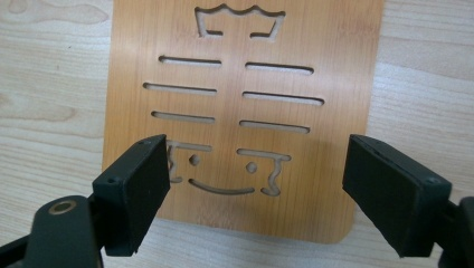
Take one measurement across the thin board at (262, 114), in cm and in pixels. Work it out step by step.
True span ≈ 14.2 cm
Opposite edges: (108, 103), (365, 122)
Span in the image = √((365 - 108)² + (122 - 103)²) = 258 px
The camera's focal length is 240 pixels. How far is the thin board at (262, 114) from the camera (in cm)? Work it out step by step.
Depth = focal length · true span / span in the image = 240 · 14.2 / 258 = 13.2 cm
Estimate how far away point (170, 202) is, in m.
0.138
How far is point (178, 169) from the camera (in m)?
0.136
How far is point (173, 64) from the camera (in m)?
0.134
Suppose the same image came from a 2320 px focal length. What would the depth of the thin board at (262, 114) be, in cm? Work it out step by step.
Depth = focal length · true span / span in the image = 2320 · 14.2 / 258 = 127.7 cm
